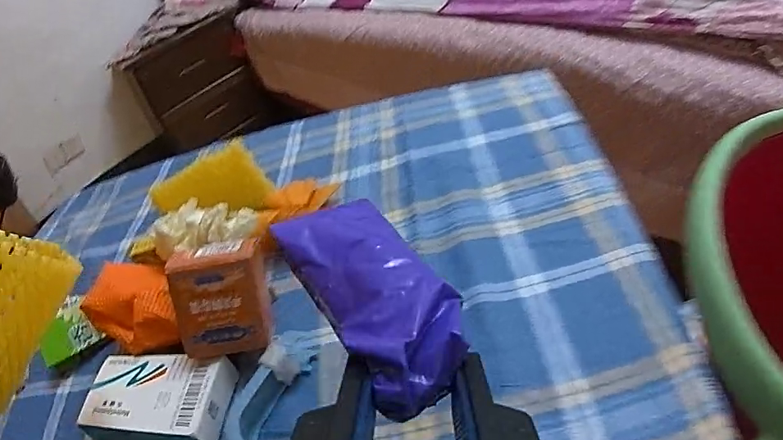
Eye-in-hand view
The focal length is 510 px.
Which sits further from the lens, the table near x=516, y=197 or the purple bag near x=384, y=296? table
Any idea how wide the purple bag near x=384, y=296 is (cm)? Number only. 3.0
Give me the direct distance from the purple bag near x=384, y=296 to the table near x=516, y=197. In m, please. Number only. 0.196
